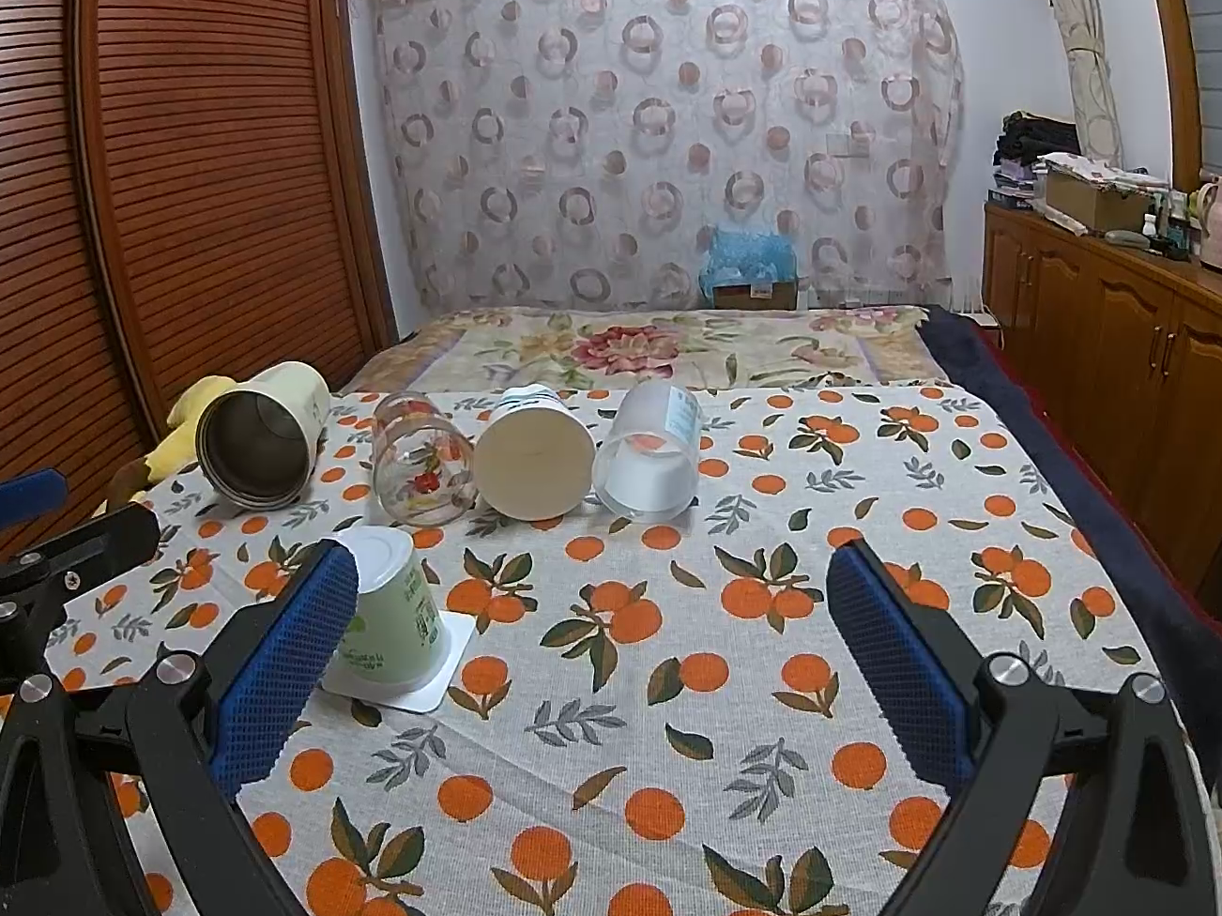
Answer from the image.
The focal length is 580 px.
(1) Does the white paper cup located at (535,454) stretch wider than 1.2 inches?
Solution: Yes
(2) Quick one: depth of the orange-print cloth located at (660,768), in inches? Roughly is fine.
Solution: Somewhere near 7 inches.
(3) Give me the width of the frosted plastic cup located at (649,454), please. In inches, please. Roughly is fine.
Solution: Just about 2 inches.
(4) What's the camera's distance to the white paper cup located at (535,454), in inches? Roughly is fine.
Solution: 13 inches, roughly.
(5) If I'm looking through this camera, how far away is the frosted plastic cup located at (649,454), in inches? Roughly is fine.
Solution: 12 inches.
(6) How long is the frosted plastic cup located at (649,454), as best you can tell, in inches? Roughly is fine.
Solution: My estimate is 3 inches.
